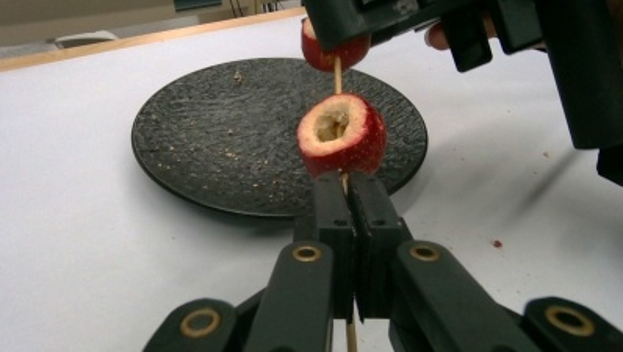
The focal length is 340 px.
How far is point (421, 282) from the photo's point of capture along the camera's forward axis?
6.2cm

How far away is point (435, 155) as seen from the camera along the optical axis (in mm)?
264

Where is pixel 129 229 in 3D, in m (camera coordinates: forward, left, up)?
(0.190, 0.103, -0.030)

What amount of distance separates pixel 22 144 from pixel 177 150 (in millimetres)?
123

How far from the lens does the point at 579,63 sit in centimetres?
15.1

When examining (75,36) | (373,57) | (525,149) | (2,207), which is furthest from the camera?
(75,36)

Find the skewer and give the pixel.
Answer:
[337,74]

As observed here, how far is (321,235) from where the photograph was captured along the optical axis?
0.259 ft

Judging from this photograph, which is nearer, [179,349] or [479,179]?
[179,349]

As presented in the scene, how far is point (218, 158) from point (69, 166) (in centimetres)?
10.2

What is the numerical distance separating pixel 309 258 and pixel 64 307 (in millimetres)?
148

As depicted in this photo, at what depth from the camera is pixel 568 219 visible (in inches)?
8.59

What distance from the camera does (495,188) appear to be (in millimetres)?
239

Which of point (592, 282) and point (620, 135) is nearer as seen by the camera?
point (620, 135)

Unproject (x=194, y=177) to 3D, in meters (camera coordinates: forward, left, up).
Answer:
(0.202, 0.070, -0.001)

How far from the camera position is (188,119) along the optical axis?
0.833 ft

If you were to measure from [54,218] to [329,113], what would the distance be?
170mm

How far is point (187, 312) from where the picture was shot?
0.192 feet
